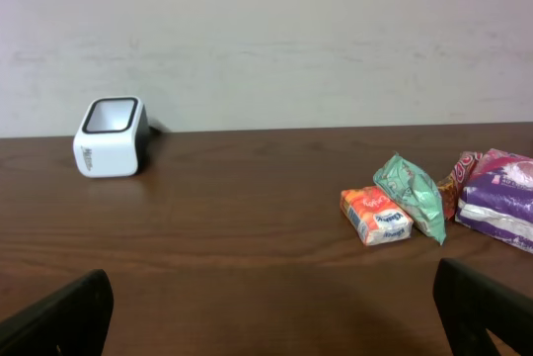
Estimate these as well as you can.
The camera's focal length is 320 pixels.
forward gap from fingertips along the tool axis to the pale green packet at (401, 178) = 27.0 cm.
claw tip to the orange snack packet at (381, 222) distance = 27.5 cm.
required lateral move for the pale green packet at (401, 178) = Right.
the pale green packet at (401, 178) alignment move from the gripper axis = 15.7 cm right, then 8.7 cm down.
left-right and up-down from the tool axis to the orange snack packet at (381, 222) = 12.2 cm right, then 11.4 cm down.
